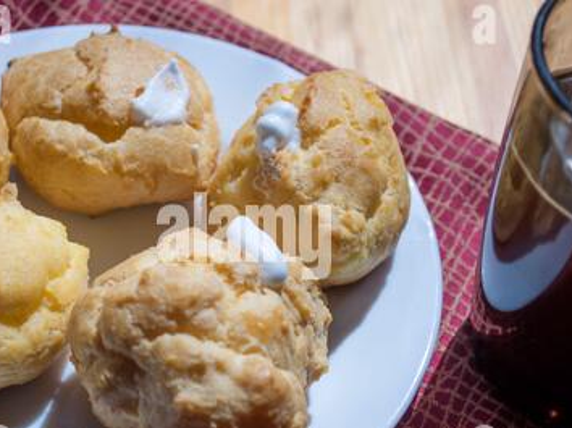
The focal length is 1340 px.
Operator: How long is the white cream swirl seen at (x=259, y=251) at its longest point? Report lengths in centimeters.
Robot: 2.1 cm
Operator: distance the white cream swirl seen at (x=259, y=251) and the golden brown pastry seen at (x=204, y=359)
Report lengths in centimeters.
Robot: 3.9 cm
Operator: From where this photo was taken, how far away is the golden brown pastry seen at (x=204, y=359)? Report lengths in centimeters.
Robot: 33.1 cm
